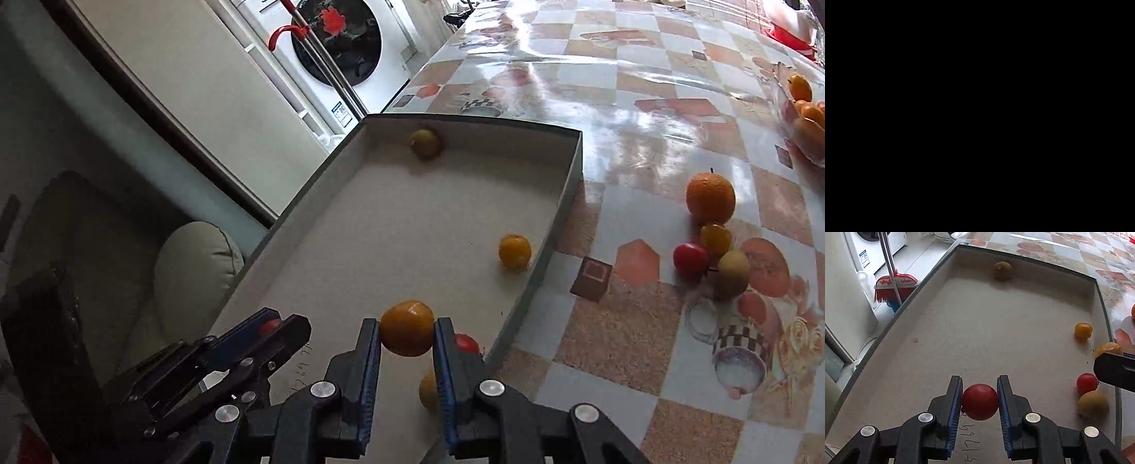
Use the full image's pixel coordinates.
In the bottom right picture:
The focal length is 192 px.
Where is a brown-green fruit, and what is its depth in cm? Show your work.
Location: (1002, 270)
Edges: (1001, 281), (1004, 261)
Size in the image = √((1004 - 1001)² + (281 - 261)²) = 20 px
Physical size ≈ 2.7 cm
Distance from the camera = focal length · physical size / size in the image = 192 · 2.7 / 20 = 25.9 cm
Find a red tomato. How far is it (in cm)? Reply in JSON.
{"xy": [980, 402], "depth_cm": 10.4}
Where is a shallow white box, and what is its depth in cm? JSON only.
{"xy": [966, 318], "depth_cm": 21.3}
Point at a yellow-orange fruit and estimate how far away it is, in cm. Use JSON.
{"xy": [1082, 331], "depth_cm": 19.2}
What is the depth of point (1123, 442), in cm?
12.5
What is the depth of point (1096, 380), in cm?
14.8
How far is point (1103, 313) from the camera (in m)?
0.190
